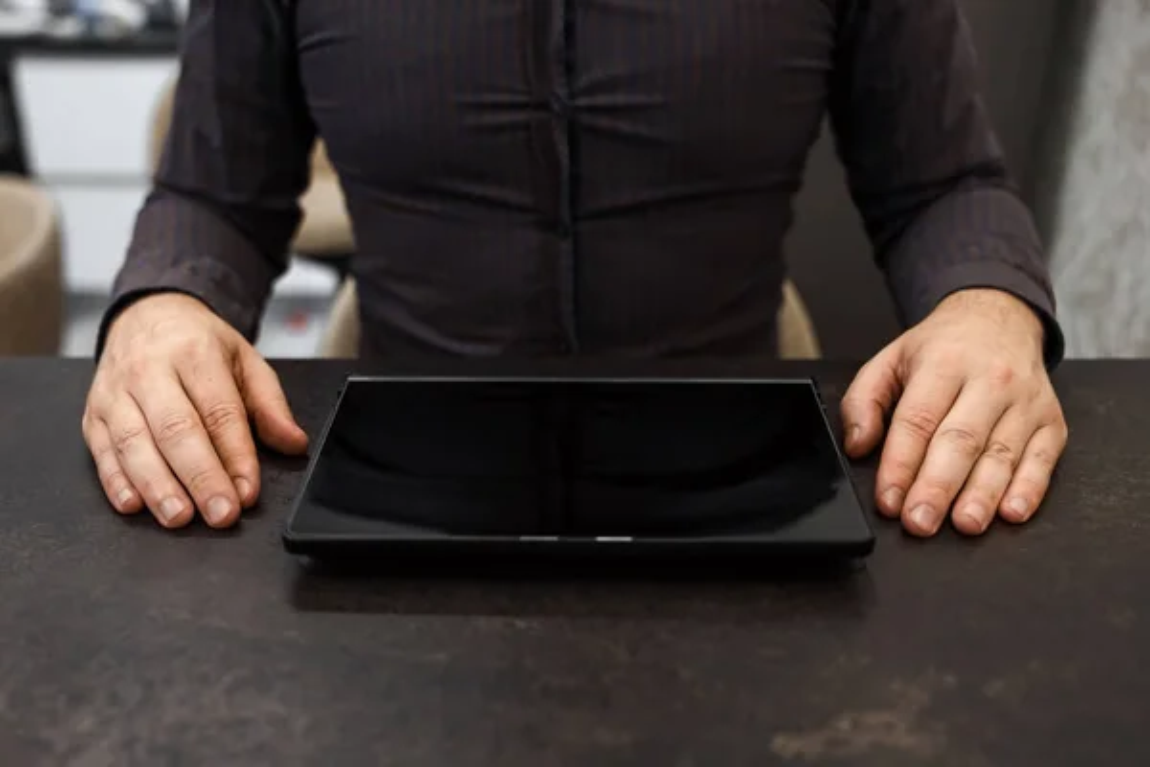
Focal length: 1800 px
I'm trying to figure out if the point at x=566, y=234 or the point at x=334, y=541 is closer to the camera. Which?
point at x=334, y=541
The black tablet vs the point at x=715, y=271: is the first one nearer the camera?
yep
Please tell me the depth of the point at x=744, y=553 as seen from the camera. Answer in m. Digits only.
0.982
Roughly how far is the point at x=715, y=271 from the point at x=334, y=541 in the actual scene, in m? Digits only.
0.651
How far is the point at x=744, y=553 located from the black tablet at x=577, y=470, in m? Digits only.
0.118
